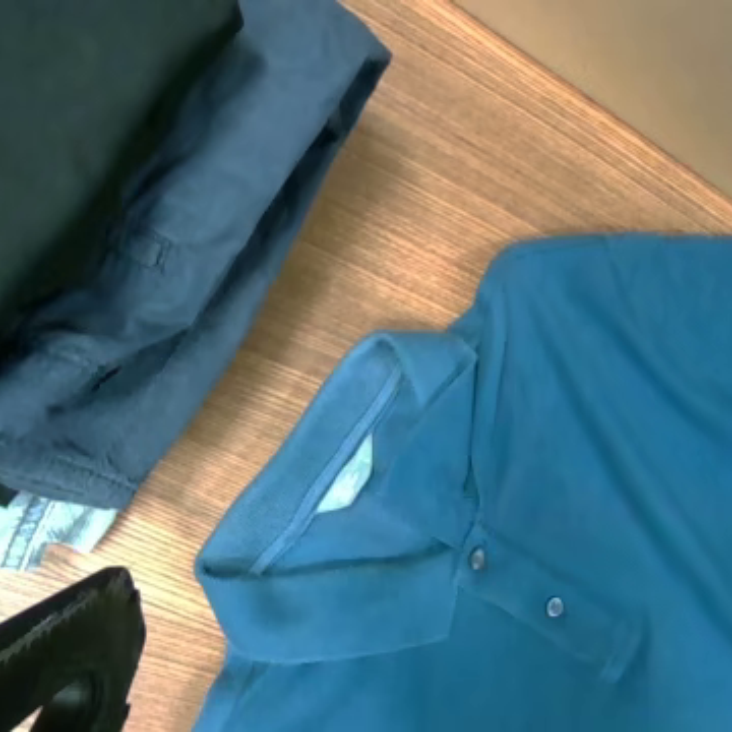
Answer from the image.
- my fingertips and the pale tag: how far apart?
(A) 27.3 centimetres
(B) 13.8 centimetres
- (A) 27.3 centimetres
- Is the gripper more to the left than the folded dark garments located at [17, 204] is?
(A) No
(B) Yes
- (A) No
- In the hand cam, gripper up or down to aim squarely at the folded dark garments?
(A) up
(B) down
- (A) up
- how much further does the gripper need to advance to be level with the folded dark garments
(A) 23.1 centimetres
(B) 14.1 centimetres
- (B) 14.1 centimetres
